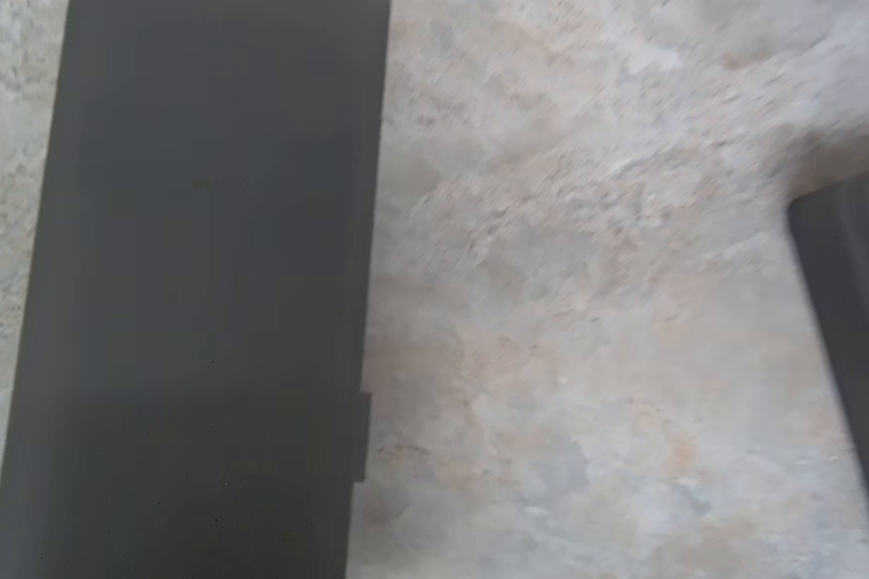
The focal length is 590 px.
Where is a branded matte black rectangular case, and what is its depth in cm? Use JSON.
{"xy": [187, 428], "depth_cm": 11.9}
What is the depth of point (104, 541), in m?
0.113
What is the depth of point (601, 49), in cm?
17.2
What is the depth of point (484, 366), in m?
0.155
